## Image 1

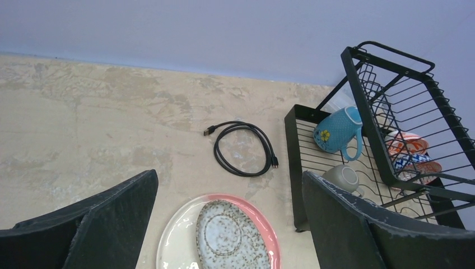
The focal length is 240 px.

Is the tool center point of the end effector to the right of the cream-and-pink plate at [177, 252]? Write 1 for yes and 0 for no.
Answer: 1
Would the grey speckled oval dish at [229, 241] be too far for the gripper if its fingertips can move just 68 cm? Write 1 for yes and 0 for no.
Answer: 0
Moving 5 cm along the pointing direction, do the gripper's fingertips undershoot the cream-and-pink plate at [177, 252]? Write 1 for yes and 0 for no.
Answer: 0
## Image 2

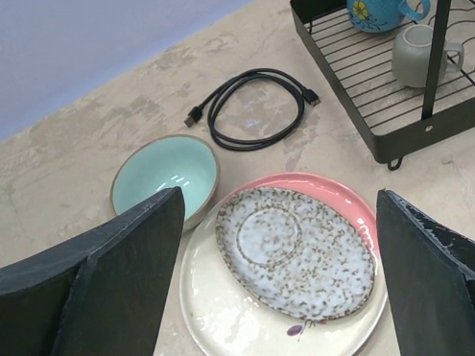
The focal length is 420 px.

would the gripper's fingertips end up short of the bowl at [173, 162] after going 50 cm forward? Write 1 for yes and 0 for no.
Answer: 0
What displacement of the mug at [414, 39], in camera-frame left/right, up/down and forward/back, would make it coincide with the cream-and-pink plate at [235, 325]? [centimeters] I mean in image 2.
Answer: 19.2 cm to the left, 28.6 cm down, 9.7 cm back
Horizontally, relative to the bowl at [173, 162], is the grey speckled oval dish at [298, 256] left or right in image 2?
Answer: right
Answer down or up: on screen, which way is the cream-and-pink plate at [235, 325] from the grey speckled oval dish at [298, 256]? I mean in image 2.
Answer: down
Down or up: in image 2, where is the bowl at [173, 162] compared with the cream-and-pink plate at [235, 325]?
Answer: up
